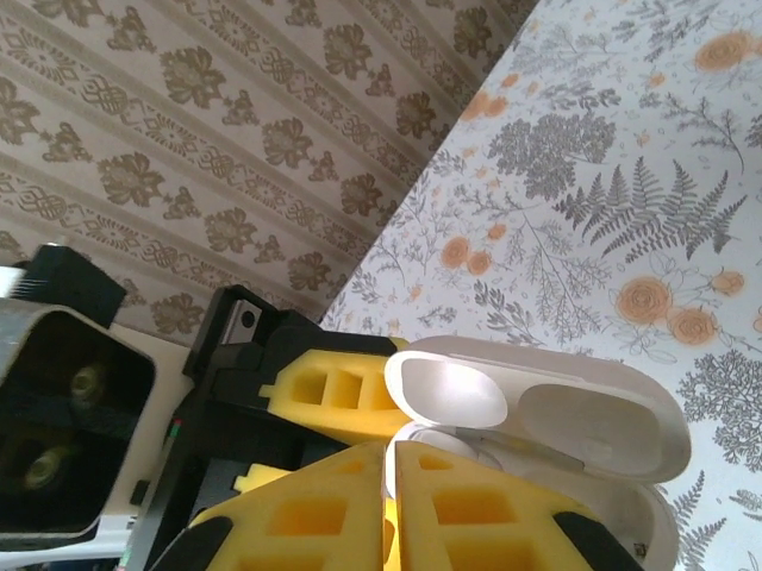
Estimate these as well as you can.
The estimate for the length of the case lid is 5.9 cm.
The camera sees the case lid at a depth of 8.5 cm.
